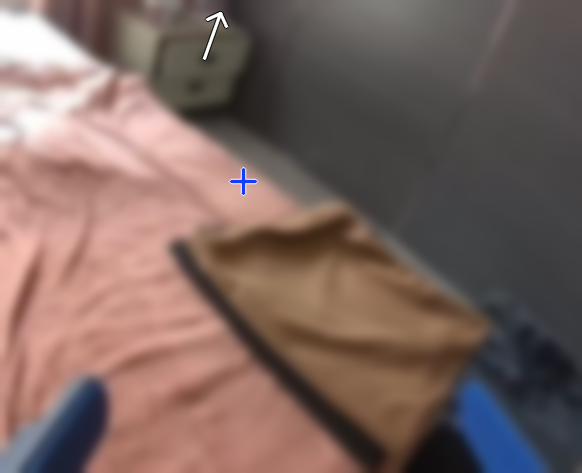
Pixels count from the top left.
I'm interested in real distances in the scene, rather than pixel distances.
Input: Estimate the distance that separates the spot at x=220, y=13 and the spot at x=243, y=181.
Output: 45.9 inches
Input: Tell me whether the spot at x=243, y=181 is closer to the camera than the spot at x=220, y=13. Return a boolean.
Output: true
